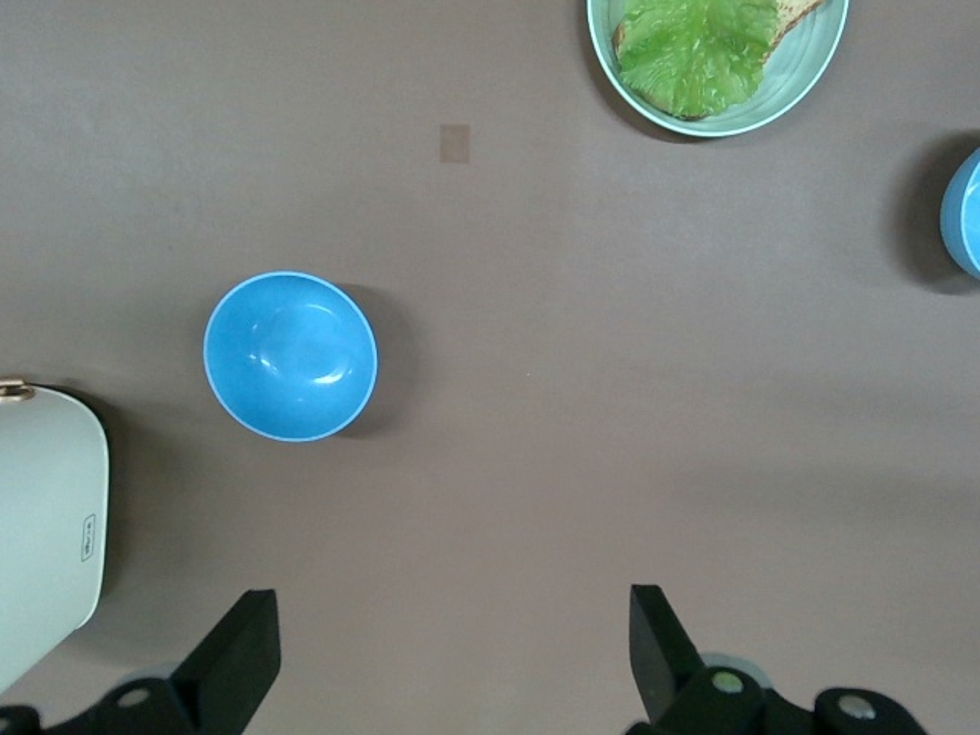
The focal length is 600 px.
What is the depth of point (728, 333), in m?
0.514
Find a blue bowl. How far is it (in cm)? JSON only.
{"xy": [288, 357], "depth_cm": 50.7}
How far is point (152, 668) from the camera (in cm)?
57.6
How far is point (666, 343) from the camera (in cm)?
51.5
